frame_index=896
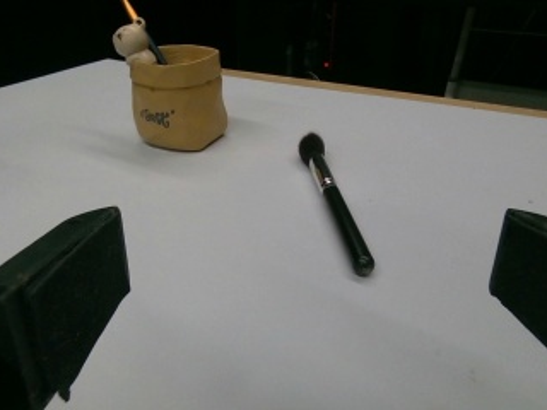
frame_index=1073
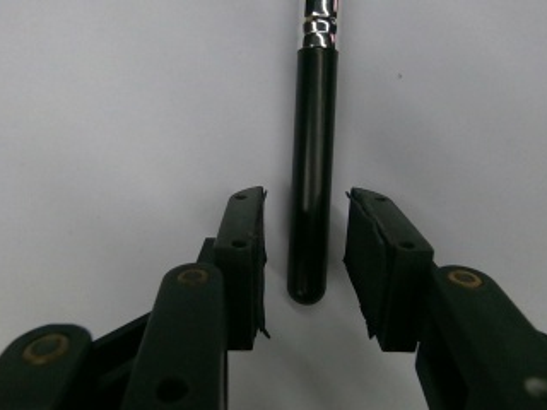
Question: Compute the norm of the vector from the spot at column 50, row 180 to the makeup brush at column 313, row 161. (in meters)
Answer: Somewhere around 0.085 meters.

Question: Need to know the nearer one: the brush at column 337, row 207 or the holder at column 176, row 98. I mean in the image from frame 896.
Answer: The brush, by the look of it.

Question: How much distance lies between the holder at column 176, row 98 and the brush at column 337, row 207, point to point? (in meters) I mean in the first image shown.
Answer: Close to 0.166 meters.

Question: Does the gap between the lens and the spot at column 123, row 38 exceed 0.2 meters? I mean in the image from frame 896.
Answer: yes

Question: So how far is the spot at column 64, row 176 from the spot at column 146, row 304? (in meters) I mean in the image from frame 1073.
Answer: Approximately 0.048 meters.

